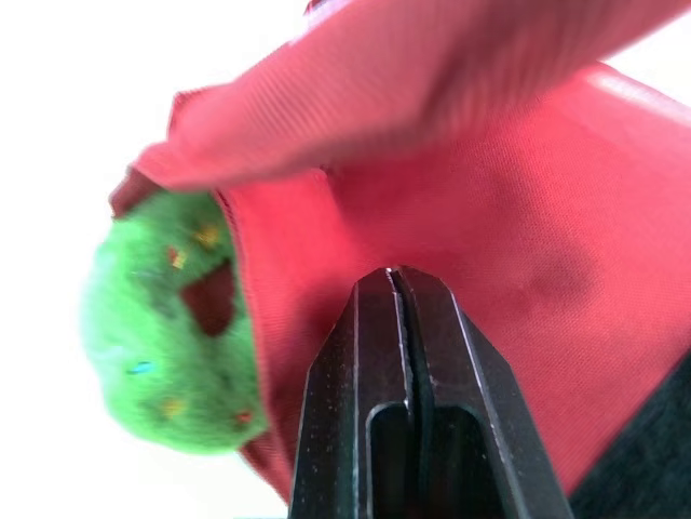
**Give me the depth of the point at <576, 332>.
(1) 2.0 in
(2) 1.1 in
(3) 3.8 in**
3

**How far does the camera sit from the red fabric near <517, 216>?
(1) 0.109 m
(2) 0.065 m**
1

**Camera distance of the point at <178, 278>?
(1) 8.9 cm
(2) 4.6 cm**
1

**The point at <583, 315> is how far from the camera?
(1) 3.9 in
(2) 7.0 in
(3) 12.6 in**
1

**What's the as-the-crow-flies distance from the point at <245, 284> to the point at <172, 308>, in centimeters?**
1.6 cm.

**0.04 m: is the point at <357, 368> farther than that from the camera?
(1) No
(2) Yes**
2

